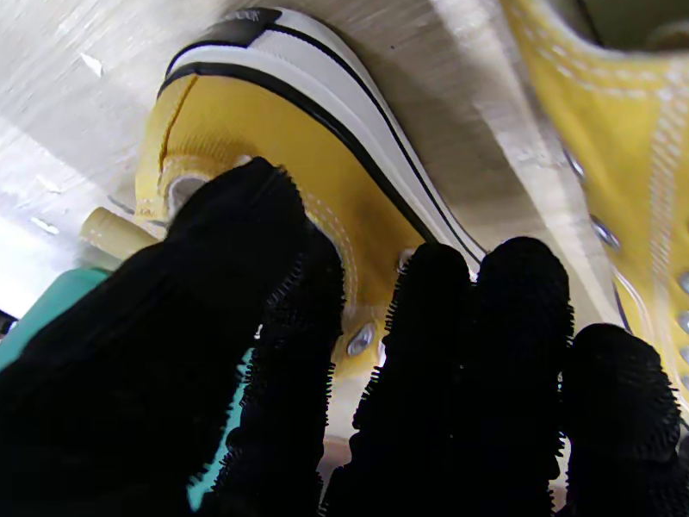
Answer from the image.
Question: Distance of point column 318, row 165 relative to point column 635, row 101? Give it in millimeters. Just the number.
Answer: 72

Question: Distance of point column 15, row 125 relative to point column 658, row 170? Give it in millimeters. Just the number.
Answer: 291

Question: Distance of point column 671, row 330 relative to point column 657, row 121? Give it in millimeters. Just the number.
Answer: 63

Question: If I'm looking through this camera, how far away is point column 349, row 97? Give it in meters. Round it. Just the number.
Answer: 0.13

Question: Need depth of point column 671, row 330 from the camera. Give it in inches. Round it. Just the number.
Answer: 4

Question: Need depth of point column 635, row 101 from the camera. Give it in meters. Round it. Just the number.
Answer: 0.07

